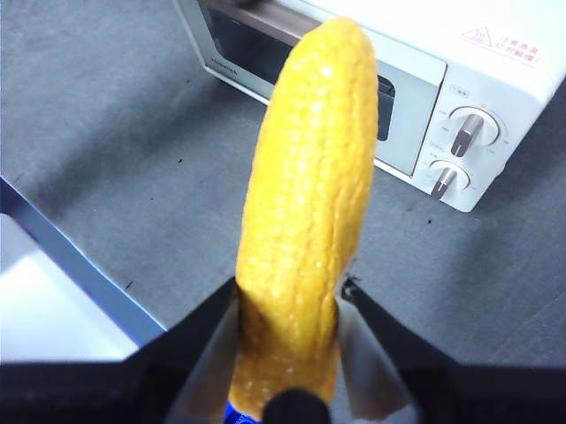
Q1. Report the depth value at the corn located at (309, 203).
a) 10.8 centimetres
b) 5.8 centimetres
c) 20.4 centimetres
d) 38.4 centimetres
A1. a

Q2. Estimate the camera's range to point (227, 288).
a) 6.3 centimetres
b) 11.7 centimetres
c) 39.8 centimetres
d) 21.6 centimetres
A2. b

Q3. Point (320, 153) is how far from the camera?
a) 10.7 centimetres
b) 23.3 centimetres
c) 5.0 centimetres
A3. a

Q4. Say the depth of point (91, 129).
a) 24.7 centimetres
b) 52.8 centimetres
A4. b

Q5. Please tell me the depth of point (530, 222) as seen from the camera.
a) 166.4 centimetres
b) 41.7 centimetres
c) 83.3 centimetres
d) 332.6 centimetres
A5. b

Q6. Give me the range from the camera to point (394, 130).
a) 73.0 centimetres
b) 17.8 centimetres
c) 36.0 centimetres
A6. c

